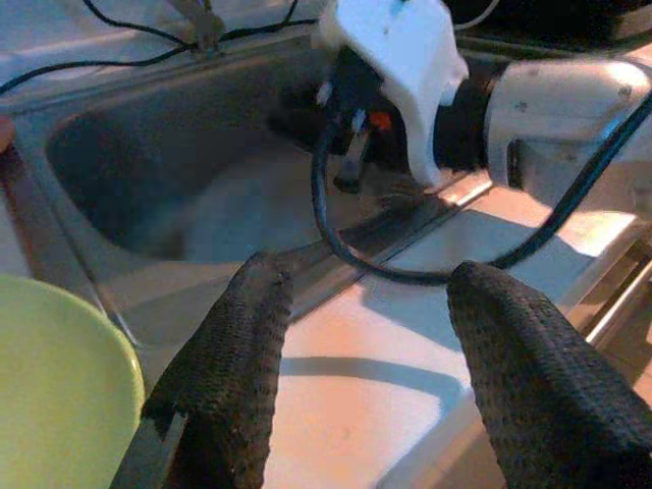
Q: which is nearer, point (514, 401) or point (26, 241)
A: point (514, 401)
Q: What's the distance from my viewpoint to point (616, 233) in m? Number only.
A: 0.236
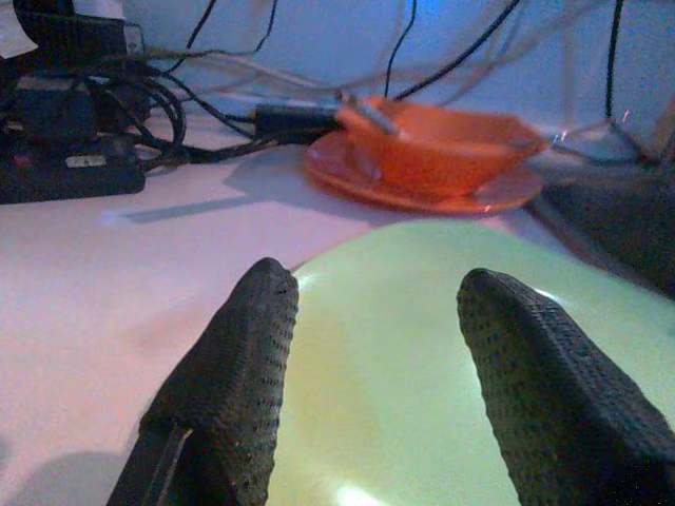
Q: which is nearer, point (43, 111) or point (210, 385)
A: point (210, 385)
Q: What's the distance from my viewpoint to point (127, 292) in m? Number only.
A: 0.223
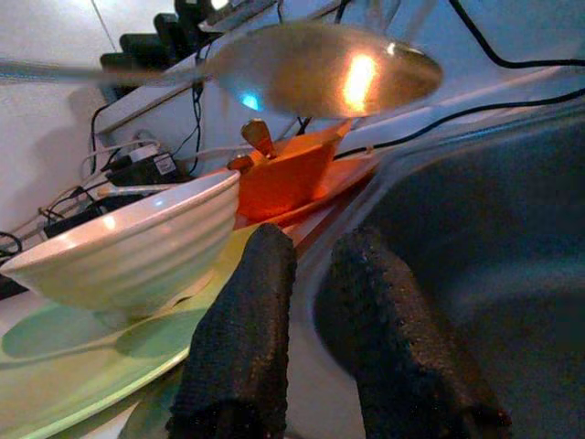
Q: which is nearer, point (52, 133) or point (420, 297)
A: point (420, 297)
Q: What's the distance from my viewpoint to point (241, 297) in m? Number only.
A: 0.069
